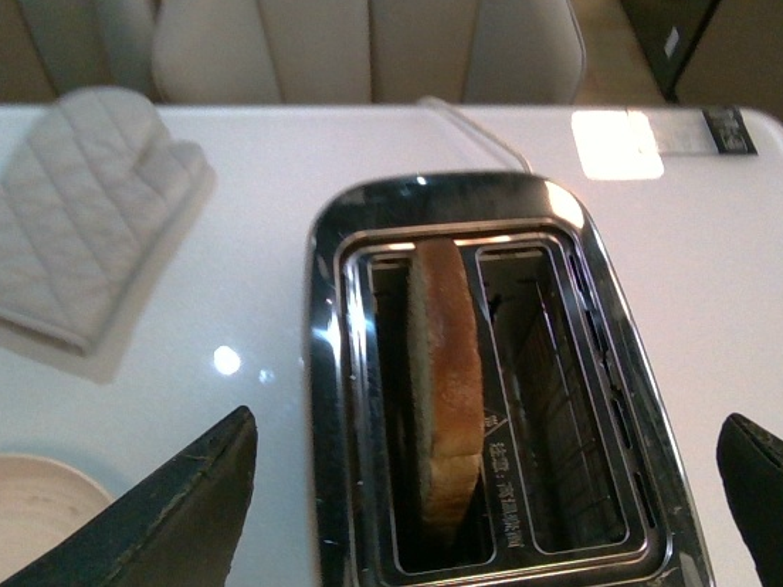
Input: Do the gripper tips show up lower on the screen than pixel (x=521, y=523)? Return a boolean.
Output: False
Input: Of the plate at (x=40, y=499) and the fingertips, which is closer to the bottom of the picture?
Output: The plate at (x=40, y=499)
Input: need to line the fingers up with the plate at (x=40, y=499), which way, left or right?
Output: Left
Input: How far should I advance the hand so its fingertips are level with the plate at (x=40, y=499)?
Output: 183 millimetres
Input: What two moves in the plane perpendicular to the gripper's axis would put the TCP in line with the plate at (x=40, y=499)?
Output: Left: 277 millimetres and down: 232 millimetres
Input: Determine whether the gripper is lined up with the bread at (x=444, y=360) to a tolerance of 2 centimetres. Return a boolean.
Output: False
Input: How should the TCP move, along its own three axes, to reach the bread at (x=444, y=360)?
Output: Left: 6 millimetres, down: 56 millimetres and forward: 99 millimetres
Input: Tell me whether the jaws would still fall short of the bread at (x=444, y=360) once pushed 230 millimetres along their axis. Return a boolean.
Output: False
